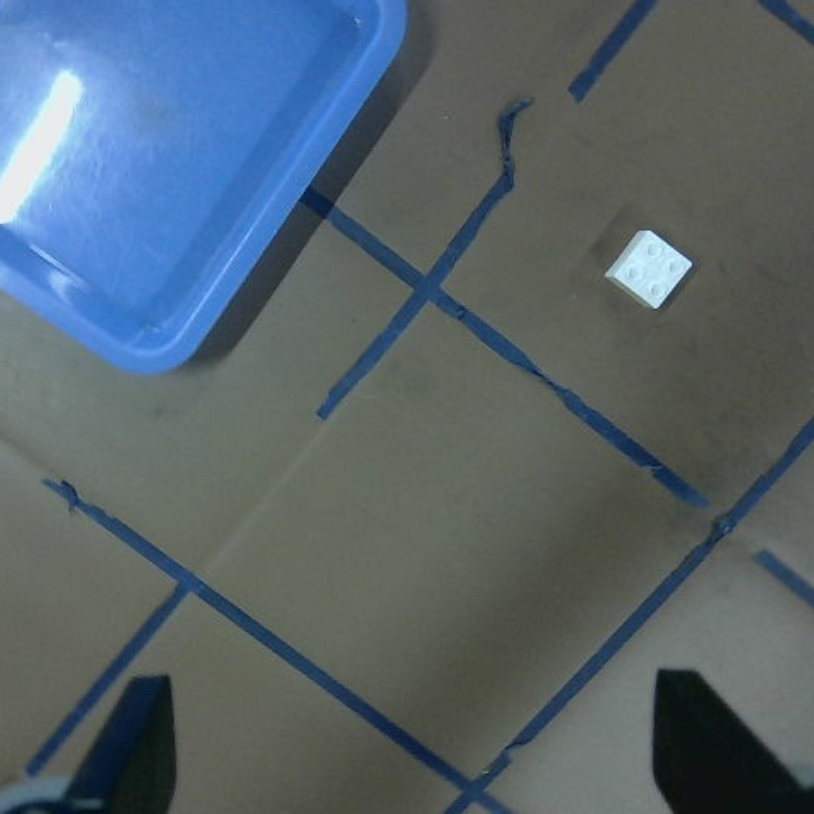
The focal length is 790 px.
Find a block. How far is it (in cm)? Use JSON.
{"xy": [650, 267], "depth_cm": 44.2}
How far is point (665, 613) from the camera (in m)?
0.500
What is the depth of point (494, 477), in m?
0.488
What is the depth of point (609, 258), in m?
0.462
